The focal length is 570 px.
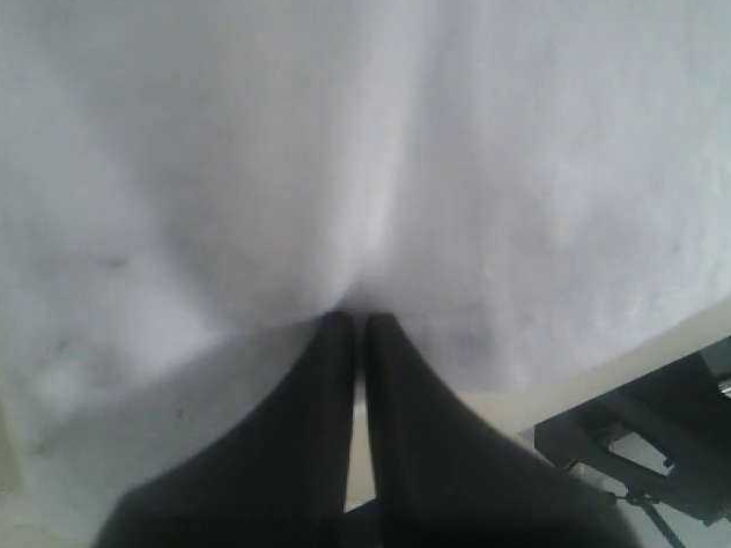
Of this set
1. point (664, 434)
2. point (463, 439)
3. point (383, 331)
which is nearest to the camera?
point (463, 439)

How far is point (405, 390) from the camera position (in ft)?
0.30

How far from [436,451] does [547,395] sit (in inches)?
5.54

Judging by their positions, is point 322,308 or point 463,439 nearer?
point 463,439

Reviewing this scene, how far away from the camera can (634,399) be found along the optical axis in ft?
1.10

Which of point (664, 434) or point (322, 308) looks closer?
point (322, 308)

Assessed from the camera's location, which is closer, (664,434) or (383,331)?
(383,331)

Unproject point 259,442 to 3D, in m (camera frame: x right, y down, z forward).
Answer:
(-0.014, 0.022, 0.077)

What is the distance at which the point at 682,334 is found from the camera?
211mm

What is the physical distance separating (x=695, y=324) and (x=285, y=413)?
0.18m

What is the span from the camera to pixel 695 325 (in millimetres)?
210

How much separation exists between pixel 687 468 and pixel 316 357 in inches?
11.70

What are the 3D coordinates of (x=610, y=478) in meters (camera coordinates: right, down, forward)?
(0.164, 0.136, 0.393)

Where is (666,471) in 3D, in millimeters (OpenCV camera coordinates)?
(173, 113, 337)

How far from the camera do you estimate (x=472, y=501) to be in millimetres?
63

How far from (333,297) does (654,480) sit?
307 mm

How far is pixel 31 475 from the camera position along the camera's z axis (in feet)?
0.40

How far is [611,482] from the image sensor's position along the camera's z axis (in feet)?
1.30

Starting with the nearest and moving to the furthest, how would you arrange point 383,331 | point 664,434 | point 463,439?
point 463,439 → point 383,331 → point 664,434

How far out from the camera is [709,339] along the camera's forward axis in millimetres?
223

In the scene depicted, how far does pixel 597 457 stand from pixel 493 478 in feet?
1.20

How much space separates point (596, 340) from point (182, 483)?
157mm

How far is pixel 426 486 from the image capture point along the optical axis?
0.218 ft
